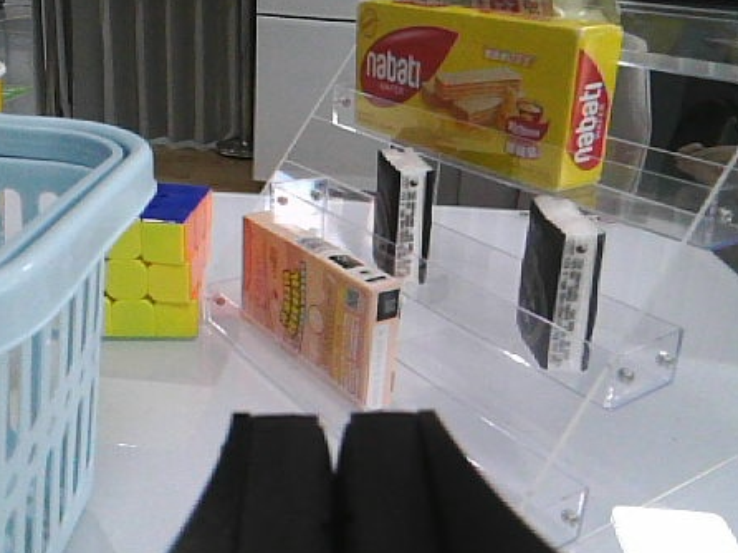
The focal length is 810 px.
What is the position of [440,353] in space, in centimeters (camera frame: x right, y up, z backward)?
(5.2, -5.5, -59.4)

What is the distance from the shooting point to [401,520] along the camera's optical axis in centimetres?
9.3

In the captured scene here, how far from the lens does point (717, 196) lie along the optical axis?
40.0cm

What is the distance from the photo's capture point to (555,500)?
0.447m

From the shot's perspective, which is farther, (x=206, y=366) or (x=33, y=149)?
(x=206, y=366)

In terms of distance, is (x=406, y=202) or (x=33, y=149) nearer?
(x=33, y=149)

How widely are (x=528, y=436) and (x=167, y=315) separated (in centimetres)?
25.7

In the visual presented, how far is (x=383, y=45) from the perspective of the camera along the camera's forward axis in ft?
1.837

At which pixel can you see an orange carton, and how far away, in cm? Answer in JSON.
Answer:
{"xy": [321, 305], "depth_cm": 51.5}

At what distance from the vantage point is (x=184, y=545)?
0.282ft

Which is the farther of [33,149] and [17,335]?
[33,149]

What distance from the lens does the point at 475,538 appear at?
8.7 cm

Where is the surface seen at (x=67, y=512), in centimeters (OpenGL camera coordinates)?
(-13.3, -10.3, -35.6)

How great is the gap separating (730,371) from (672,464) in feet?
0.492

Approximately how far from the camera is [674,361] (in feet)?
1.358

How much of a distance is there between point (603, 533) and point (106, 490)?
255mm

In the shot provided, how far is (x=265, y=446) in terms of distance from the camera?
10.4cm

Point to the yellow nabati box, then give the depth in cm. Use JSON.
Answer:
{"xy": [490, 80], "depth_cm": 48.9}

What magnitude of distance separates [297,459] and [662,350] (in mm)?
341
